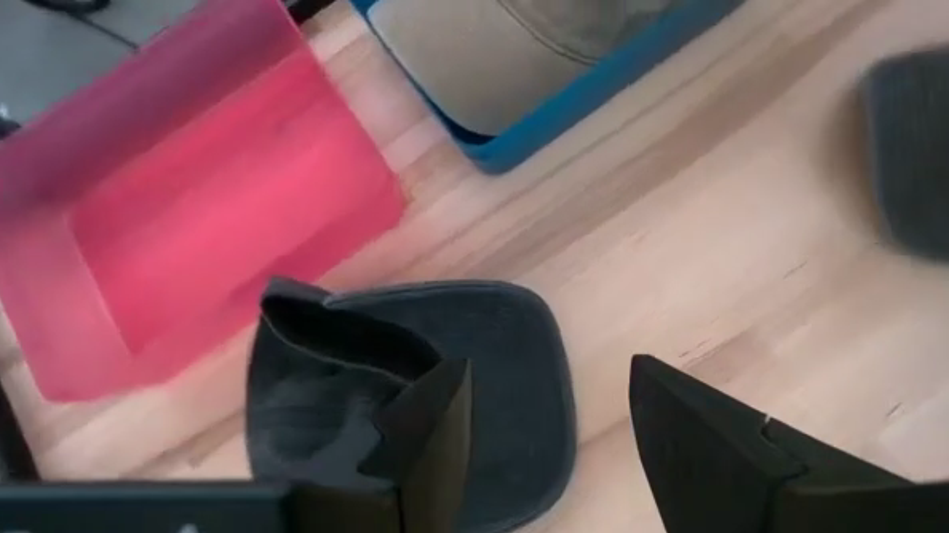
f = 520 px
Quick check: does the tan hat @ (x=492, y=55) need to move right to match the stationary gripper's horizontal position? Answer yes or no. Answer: yes
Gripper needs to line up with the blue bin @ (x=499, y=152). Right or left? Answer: left
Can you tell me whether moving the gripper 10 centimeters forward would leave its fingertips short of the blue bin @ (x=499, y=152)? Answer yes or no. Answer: yes
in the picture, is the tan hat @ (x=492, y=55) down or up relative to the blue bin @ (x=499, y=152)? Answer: up
